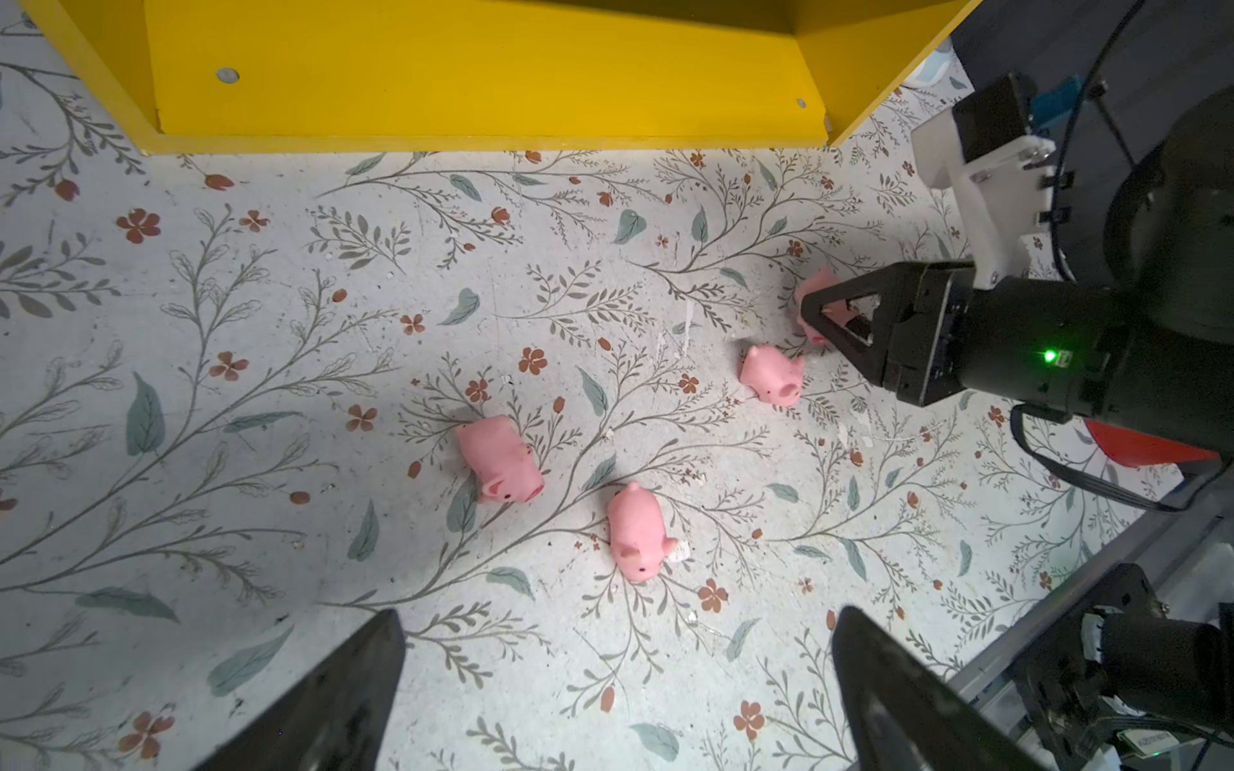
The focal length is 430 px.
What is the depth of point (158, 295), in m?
0.205
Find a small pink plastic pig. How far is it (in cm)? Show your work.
Position in the image: (499, 456)
Edges: (485, 418), (515, 500)
Size in pixels = √((515 - 485)² + (500 - 418)²) = 87 px
True size ≈ 4.1 cm
Depth = focal length × true size / size in pixels = 430 × 4.1 / 87 = 20.3 cm
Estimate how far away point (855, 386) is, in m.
0.343
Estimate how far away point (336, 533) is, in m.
0.204
